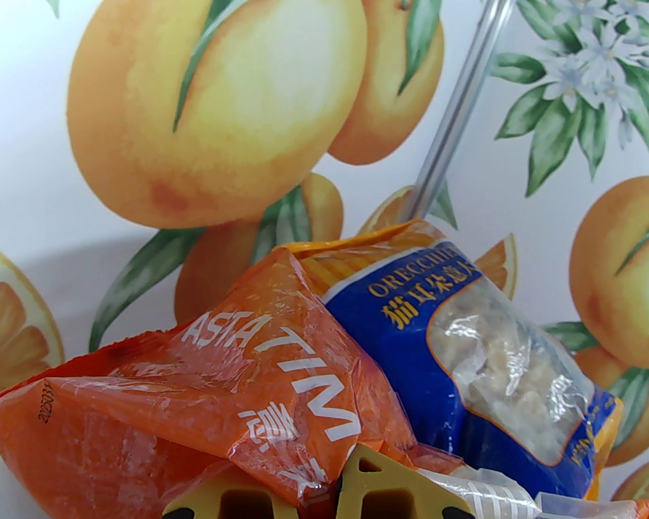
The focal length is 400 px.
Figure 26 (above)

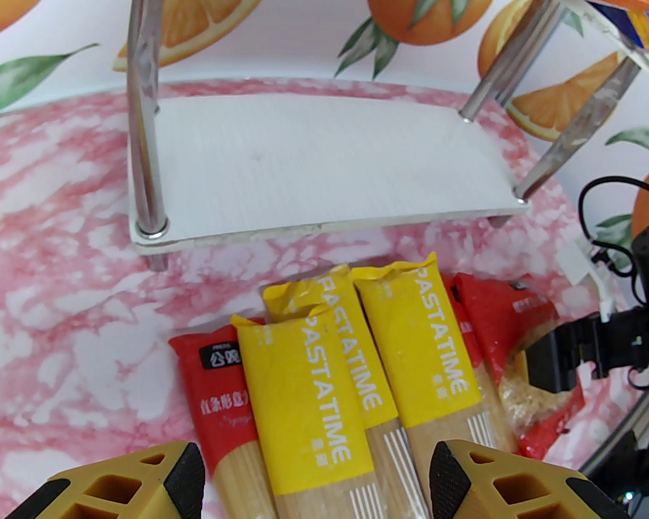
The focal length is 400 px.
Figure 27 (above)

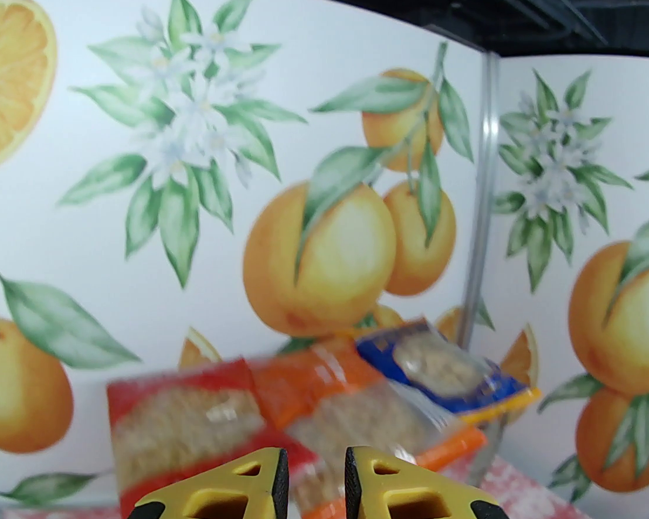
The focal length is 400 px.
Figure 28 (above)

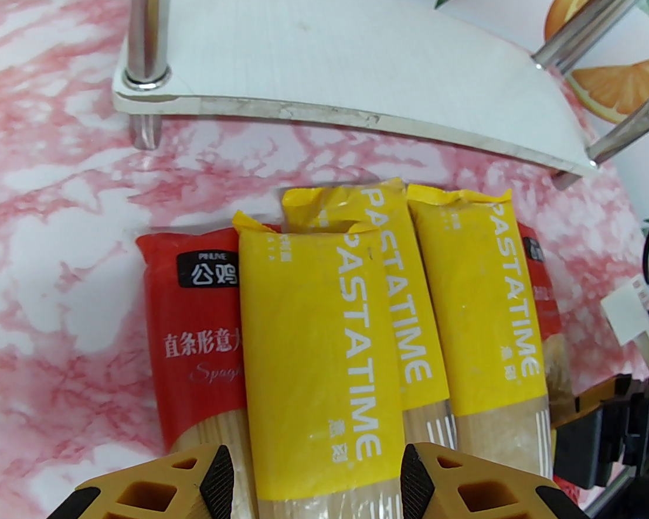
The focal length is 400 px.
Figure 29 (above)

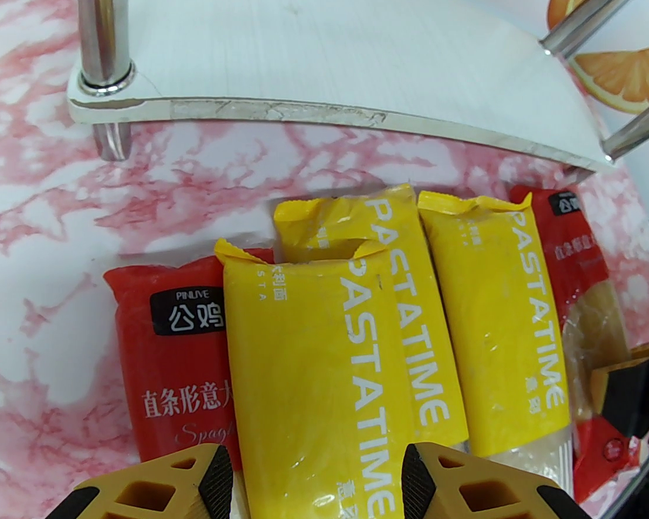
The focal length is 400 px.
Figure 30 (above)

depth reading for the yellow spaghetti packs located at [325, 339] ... 17cm
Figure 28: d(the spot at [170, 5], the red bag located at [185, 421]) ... 56cm
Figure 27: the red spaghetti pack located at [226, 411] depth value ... 28cm
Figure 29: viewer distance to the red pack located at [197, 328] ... 19cm
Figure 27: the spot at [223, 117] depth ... 41cm
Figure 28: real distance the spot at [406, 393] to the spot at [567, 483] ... 65cm
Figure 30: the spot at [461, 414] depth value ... 19cm
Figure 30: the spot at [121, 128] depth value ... 19cm
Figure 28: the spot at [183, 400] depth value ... 35cm
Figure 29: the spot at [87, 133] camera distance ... 24cm
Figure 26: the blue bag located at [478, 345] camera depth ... 21cm
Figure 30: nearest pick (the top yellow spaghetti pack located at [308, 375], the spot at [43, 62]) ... the top yellow spaghetti pack located at [308, 375]
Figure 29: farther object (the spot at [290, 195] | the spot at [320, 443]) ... the spot at [290, 195]
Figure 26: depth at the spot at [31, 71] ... 18cm
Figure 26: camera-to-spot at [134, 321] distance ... 38cm
